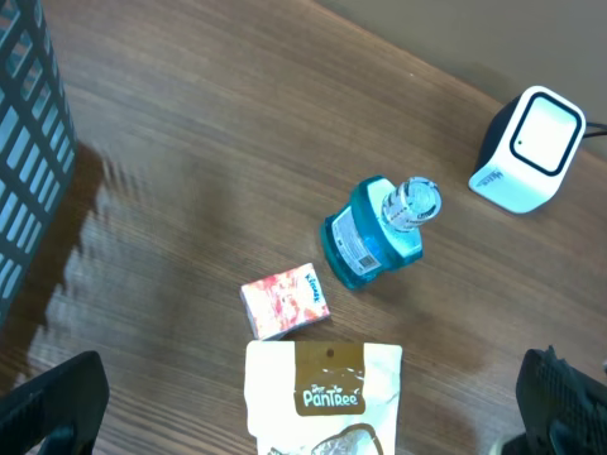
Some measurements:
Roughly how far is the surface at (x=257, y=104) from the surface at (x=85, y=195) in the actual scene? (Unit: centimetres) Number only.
20.5
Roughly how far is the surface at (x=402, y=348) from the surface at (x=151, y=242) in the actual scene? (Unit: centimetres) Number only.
27.5
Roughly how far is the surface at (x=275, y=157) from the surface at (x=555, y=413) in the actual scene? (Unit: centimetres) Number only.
40.2
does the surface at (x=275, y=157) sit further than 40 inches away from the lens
No.
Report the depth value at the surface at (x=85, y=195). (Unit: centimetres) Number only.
39.6
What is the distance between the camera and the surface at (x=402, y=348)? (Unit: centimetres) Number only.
42.5
